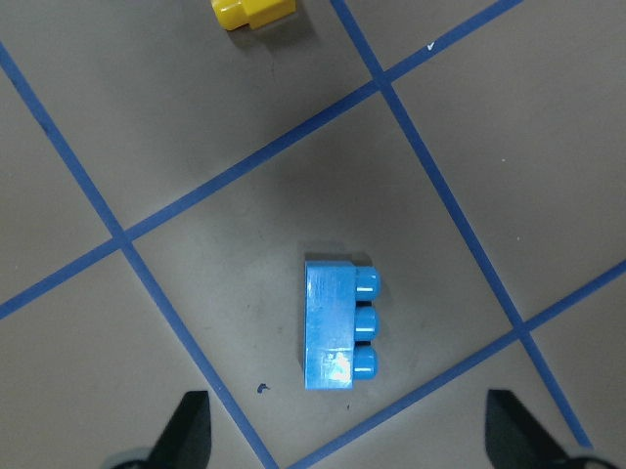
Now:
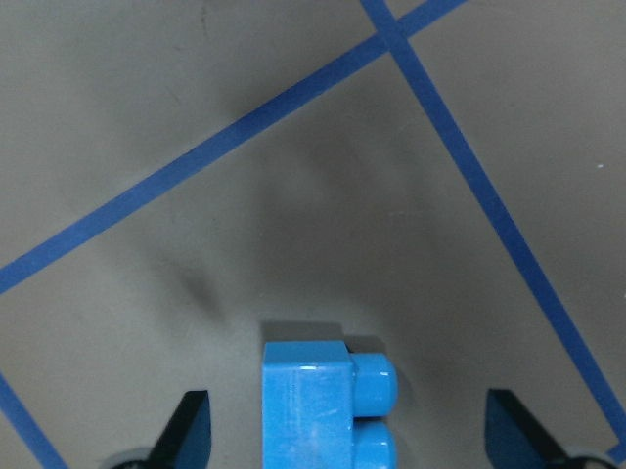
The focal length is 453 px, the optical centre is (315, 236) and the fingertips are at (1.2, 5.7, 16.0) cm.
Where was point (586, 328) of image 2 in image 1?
[493, 257]
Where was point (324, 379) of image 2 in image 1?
[339, 277]
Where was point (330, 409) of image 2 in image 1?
[343, 295]
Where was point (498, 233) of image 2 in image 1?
[441, 198]
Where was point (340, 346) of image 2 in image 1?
[348, 262]
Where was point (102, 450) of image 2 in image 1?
[209, 323]
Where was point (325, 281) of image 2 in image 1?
[339, 225]
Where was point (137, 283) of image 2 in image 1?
[230, 225]
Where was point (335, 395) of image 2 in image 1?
[346, 287]
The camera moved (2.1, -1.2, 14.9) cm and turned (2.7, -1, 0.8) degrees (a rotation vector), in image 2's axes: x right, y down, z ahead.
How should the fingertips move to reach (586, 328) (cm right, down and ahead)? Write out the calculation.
In image 1: (493, 257)
Lens distortion: small
Corrected for the turn = (493, 257) rotated by (-2.7, 1, -0.8) degrees = (503, 276)
Parallax in x = 503 - 586 = -83 px
Pixels from centre = 503 - 315 = 188 px
Depth = (focal length × move right - pixels from centre × move ahead) / parallax = (453 × 2.1 - 188 × 14.9) / (-83) = (951.3 - 2801.2) / (-83) = -1849.9 / (-83) = 22.3 cm
Right of the camera = (x - centre x) × depth / focal length = (586 - 315) × 22.3 / 453 = 13.3 cm
Down from the camera = (y - centre y) × depth / focal length = (328 - 236) × 22.3 / 453 = 4.5 cm
From the fingertips = (right, down, depth) - fingertips = (13.3, 4.5, 22.3) - (1.2, 5.7, 16.0) = (12.1, -1.2, 6.3) cm
Between the fingers? no
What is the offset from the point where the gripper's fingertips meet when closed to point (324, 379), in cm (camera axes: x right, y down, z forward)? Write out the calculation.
In image 1: (339, 277)
Lens distortion: small
Corrected for the turn = (339, 277) rotated by (-2.7, 1, -0.8) degrees = (348, 298)
Parallax in y = 298 - 379 = -81 px
Pixels from centre = 298 - 236 = 62 px
Depth = (focal length × move down - pixels from centre × move ahead) / parallax = (453 × (-1.2) - 62 × 14.9) / (-81) = (-543.6 - 923.8) / (-81) = -1467.4 / (-81) = 18.1 cm
Right of the camera = (x - centre x) × depth / focal length = (324 - 315) × 18.1 / 453 = 0.4 cm
Down from the camera = (y - centre y) × depth / focal length = (379 - 236) × 18.1 / 453 = 5.7 cm
From the fingertips = (right, down, depth) - fingertips = (0.4, 5.7, 18.1) - (1.2, 5.7, 16.0) = (-0.8, 0.0, 2.1) cm
Between the fingers? no
